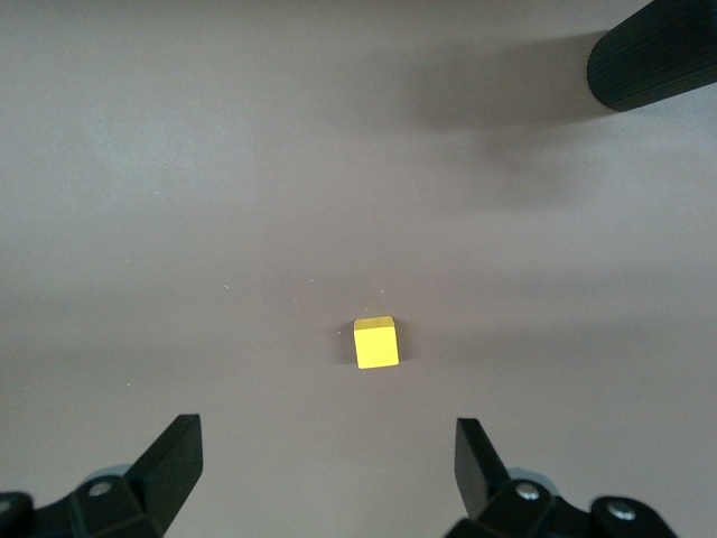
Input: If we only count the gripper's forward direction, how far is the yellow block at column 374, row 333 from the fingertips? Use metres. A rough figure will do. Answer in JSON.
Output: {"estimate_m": 0.35}
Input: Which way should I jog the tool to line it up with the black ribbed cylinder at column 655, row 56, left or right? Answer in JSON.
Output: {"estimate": "right"}
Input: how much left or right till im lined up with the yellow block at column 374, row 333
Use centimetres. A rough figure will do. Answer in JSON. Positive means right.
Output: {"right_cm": 3}
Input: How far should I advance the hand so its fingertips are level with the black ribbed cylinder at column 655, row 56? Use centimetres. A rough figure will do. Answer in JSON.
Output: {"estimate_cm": 25}
